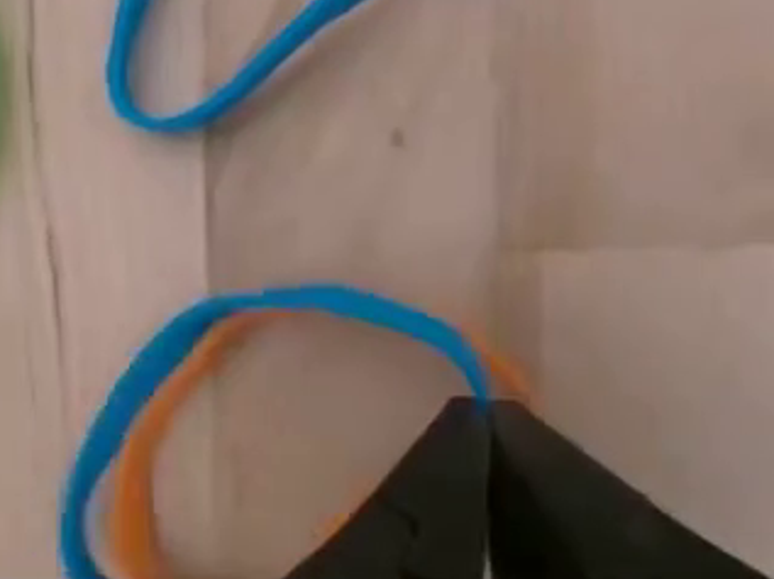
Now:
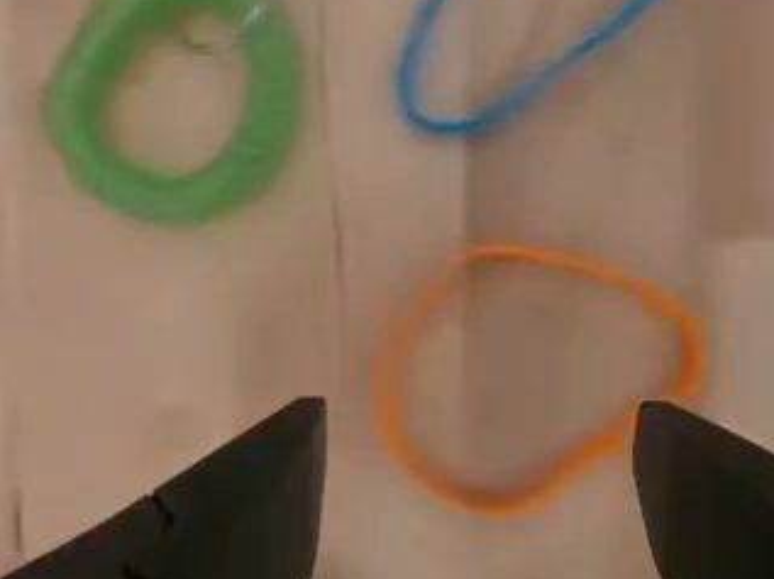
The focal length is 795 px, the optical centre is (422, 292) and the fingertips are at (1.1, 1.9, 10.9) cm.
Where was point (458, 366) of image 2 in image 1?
[208, 432]
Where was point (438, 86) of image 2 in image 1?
[166, 77]
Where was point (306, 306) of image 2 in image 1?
[20, 359]
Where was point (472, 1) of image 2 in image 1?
out of view
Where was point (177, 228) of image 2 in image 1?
out of view
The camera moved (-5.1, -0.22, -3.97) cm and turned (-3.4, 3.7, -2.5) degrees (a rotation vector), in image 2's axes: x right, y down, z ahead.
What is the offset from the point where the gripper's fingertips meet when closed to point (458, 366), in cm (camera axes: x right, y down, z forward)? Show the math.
In image 1: (208, 432)
Lens distortion: small
Without the rotation = (208, 432) rotated by (3.4, -3.7, 2.5) degrees = (149, 375)
Shift in x = 149 - 458 = -309 px
Pixels from centre = 149 - 422 = -273 px
Depth = (focal length · move right - pixels from centre · move ahead) / shift = (795 · (-5.1) - (-273) · (-3.97)) / (-309) = (-4054.5 - 1083.81) / (-309) = -5138.31 / (-309) = 16.6 cm
Right of the camera = (x - centre x) · depth / focal length = (458 - 422) · 16.6 / 795 = 0.8 cm
Down from the camera = (y - centre y) · depth / focal length = (366 - 292) · 16.6 / 795 = 1.5 cm
From the fingertips = (right, down, depth) - fingertips = (0.8, 1.5, 16.6) - (1.1, 1.9, 10.9) = (-0.3, -0.4, 5.7) cm
Between the fingers? no
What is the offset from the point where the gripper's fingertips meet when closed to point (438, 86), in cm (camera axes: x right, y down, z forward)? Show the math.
In image 1: (166, 77)
Lens distortion: small
Without the rotation = (166, 77) rotated by (3.4, -3.7, 2.5) degrees = (114, 7)
Shift in x = 114 - 438 = -324 px
Pixels from centre = 114 - 422 = -308 px
Depth = (focal length · move right - pixels from centre · move ahead) / shift = (795 · (-5.1) - (-308) · (-3.97)) / (-324) = (-4054.5 - 1222.76) / (-324) = -5277.26 / (-324) = 16.3 cm
Right of the camera = (x - centre x) · depth / focal length = (438 - 422) · 16.3 / 795 = 0.3 cm
Down from the camera = (y - centre y) · depth / focal length = (86 - 292) · 16.3 / 795 = -4.2 cm
From the fingertips = (right, down, depth) - fingertips = (0.3, -4.2, 16.3) - (1.1, 1.9, 10.9) = (-0.8, -6.1, 5.4) cm
Between the fingers? no
